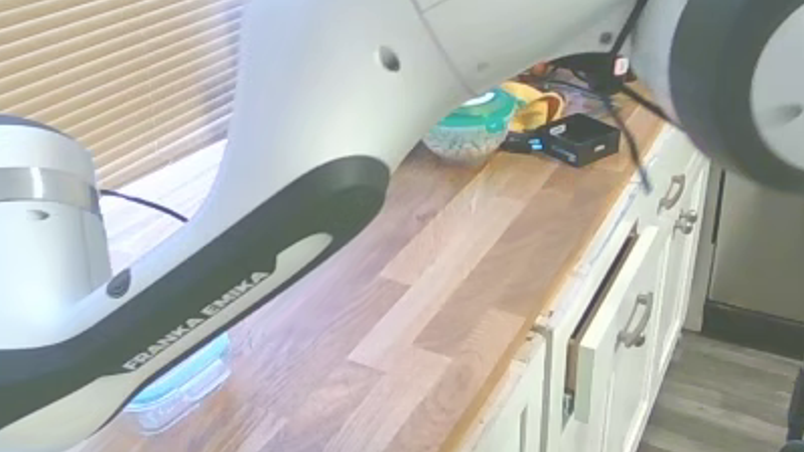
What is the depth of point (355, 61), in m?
0.317
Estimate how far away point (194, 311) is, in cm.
34.3
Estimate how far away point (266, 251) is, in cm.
33.0
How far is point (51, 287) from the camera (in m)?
0.378
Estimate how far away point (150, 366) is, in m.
0.367
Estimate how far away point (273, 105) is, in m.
0.325
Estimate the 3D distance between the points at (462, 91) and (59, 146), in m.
0.220
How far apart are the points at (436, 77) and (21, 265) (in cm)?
21.5
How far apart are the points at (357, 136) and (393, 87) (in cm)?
2.5
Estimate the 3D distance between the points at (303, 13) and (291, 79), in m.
0.027
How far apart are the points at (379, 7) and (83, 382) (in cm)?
20.8
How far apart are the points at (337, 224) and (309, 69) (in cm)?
6.7
